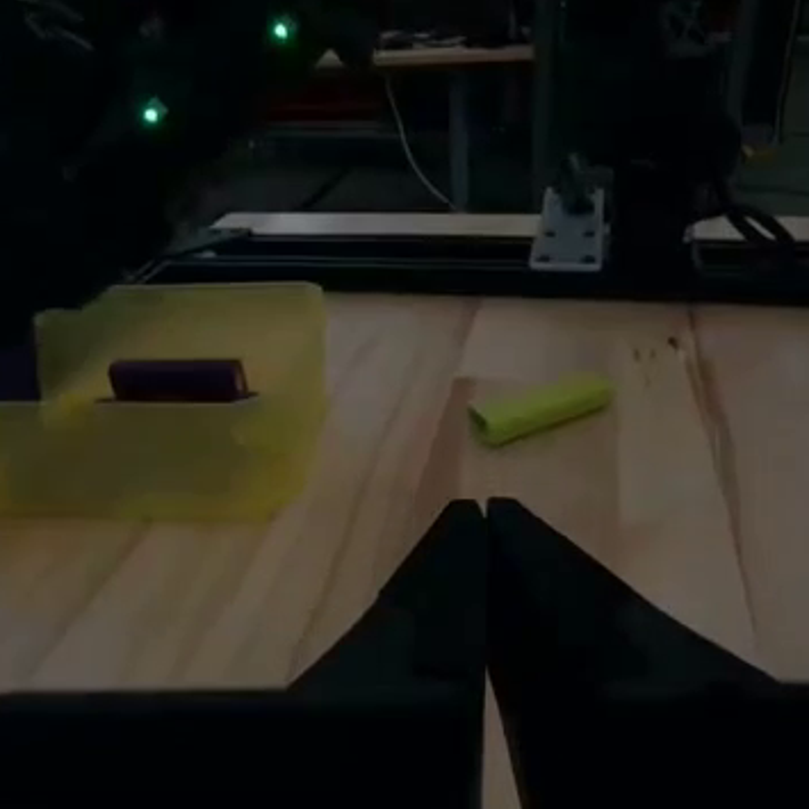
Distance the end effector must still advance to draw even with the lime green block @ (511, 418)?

The lime green block @ (511, 418) is 0.250 m ahead.

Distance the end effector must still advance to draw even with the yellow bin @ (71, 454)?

The yellow bin @ (71, 454) is 0.195 m ahead.

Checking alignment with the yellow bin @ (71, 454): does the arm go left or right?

Left!

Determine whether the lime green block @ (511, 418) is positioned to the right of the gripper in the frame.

Yes.

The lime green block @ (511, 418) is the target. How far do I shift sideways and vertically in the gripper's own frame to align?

The sideways and vertical offset from the gripper's axis to the lime green block @ (511, 418) is 0.036 m right and 0.077 m down.

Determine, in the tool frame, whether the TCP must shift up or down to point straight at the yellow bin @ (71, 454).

In the gripper frame, the vertical direction toward the yellow bin @ (71, 454) is down.

